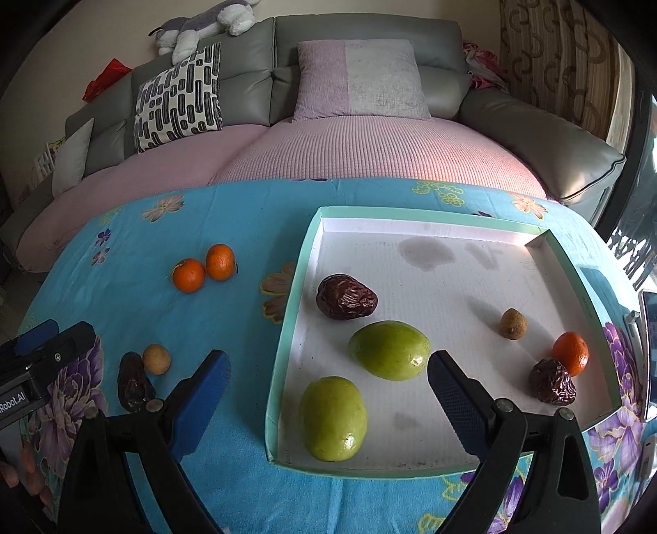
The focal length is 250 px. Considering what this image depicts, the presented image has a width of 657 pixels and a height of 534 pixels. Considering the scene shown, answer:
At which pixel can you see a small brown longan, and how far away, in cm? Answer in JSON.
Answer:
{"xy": [512, 323], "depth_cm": 15.8}

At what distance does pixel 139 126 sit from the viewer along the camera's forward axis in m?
0.600

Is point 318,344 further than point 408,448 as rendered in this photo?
Yes

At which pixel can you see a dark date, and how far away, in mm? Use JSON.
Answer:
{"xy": [132, 386], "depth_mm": 132}

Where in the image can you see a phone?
[649,345]

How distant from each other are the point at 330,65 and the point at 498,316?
0.788 meters

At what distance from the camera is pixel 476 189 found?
1.065 feet

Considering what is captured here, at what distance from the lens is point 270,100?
2.474ft

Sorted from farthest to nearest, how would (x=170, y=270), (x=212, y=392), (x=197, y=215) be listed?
(x=197, y=215) > (x=170, y=270) > (x=212, y=392)

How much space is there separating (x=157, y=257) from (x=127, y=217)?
7.52 inches

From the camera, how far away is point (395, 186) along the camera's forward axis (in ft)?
1.076

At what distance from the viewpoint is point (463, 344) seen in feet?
0.568

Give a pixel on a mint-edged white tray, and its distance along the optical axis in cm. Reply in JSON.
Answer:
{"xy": [288, 329], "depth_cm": 16.8}

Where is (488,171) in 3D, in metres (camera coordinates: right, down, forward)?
(0.317, -0.220, 0.386)

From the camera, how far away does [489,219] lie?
0.233m

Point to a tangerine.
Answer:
(571,353)

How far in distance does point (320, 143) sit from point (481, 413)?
0.511 m

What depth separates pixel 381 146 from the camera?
42.2 centimetres

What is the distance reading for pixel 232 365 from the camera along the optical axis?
0.578 feet

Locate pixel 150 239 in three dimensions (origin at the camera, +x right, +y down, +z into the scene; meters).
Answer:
(-0.255, -0.063, 0.294)

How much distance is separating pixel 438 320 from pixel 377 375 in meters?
0.077

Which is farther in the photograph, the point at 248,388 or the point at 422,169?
the point at 422,169
